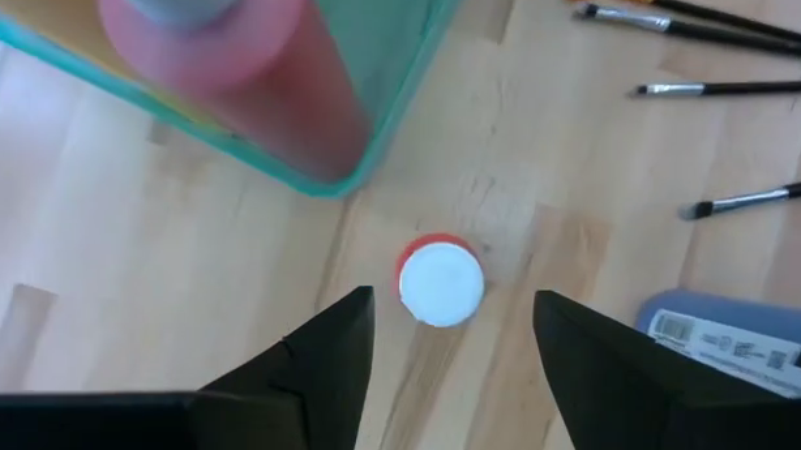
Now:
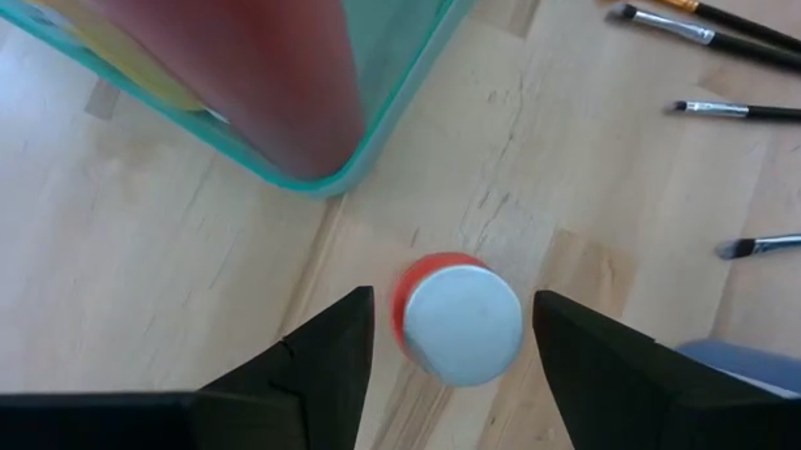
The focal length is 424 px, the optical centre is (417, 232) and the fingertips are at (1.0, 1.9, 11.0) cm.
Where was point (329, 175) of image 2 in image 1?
[344, 178]
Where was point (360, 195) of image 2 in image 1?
[372, 189]
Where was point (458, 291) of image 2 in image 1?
[435, 262]
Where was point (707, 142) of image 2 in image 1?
[668, 119]
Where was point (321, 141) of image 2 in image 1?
[334, 154]
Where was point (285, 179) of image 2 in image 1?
[309, 185]
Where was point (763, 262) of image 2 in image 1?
[723, 220]
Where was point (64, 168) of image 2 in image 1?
[136, 191]
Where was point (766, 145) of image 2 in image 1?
[722, 117]
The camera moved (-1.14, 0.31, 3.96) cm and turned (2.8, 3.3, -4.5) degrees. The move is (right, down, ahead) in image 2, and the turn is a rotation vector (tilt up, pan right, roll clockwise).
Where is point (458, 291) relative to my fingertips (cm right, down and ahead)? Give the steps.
In image 1: (435, 262)
Lens distortion: small
With the camera's turn undone = (435, 262) rotated by (-2.8, -3.3, 4.5) degrees = (407, 283)
Parallax in x = 407 - 458 = -51 px
Pixels from centre = 407 - 417 = -10 px
Depth = (focal length × move right - pixels from centre × move ahead) / parallax = (424 × (-1.14) - (-10) × 3.96) / (-51) = (-483.36 - (-39.6)) / (-51) = -443.76 / (-51) = 8.7 cm
Right of the camera = (x - centre x) × depth / focal length = (458 - 417) × 8.7 / 424 = 0.8 cm
Down from the camera = (y - centre y) × depth / focal length = (291 - 232) × 8.7 / 424 = 1.2 cm
From the fingertips = (right, down, depth) - fingertips = (0.8, 1.2, 8.7) - (1.0, 1.9, 11.0) = (-0.2, -0.7, -2.3) cm
Between the fingers? maybe
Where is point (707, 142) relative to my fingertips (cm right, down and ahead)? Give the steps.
In image 1: (668, 119)
Lens distortion: small
With the camera's turn undone = (668, 119) rotated by (-2.8, -3.3, 4.5) degrees = (641, 162)
Parallax in x = 641 - 707 = -66 px
Pixels from centre = 641 - 417 = 224 px
Depth = (focal length × move right - pixels from centre × move ahead) / parallax = (424 × (-1.14) - 224 × 3.96) / (-66) = (-483.36 - 887.04) / (-66) = -1370.4 / (-66) = 20.8 cm
Right of the camera ≈ 14.5 cm
Down from the camera ≈ -4.4 cm
From the fingertips = (right, down, depth) - fingertips = (14.5, -4.4, 20.8) - (1.0, 1.9, 11.0) = (13.5, -6.3, 9.8) cm
Between the fingers? no
